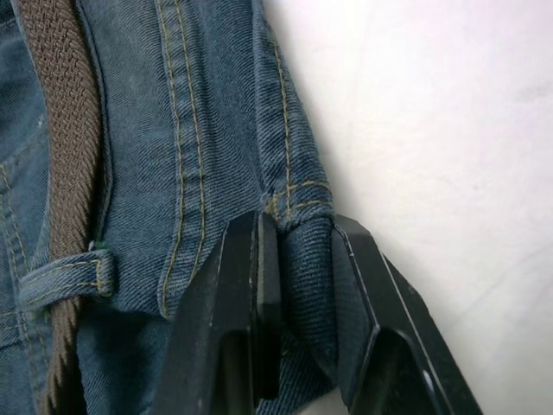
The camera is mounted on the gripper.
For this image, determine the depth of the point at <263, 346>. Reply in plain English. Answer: The point at <263, 346> sits 63 millimeters from the camera.
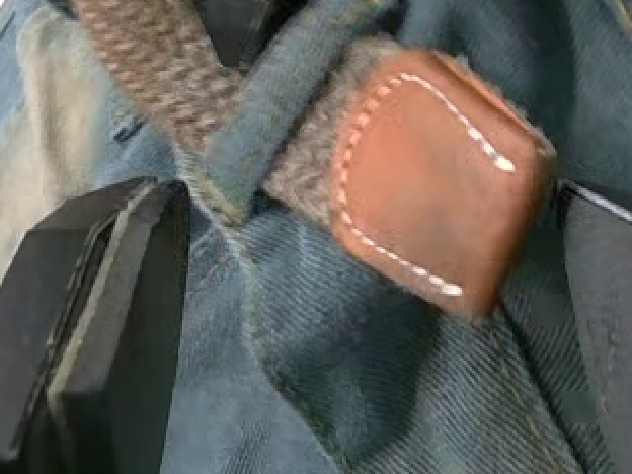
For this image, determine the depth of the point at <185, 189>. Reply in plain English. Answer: The point at <185, 189> sits 91 millimeters from the camera.
